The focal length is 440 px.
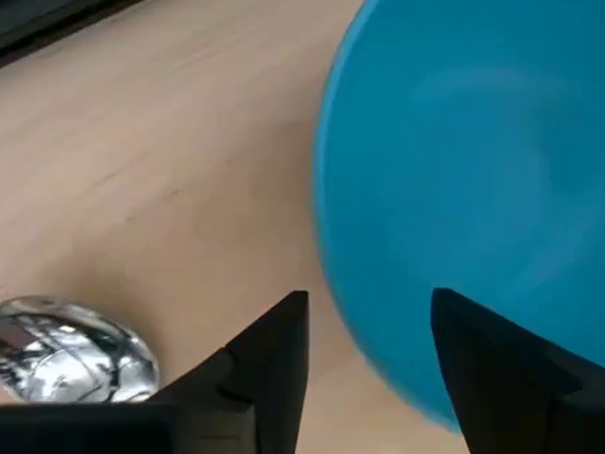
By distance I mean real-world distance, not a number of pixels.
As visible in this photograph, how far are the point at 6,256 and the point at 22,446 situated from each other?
12.9 cm

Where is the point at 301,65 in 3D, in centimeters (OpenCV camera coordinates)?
(0.0, -6.1, 16.5)

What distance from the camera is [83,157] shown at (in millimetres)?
147

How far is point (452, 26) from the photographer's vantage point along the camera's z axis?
144mm

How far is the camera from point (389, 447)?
178 mm

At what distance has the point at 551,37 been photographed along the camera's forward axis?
15.0 cm

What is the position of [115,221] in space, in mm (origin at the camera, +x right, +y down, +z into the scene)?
(-63, -2, 150)

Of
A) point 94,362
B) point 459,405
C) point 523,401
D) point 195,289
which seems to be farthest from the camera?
point 195,289

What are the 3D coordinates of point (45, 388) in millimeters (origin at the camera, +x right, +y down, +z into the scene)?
(-77, 48, 134)

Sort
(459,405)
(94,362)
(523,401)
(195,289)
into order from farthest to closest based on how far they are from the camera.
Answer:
(195,289) → (94,362) → (459,405) → (523,401)

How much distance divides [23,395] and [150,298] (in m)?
0.045

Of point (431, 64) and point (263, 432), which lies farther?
point (431, 64)

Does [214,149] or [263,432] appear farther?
[214,149]

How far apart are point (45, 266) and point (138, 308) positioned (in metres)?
0.032

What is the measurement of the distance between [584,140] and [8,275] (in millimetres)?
211

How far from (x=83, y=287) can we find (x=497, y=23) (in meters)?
0.167

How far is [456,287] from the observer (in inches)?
6.68

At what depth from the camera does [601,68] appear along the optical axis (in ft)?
0.490

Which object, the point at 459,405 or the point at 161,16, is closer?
the point at 459,405

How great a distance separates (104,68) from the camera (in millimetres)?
147

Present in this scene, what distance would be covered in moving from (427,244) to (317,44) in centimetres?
8.8

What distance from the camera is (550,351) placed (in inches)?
2.71

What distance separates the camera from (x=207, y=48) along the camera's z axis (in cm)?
15.5
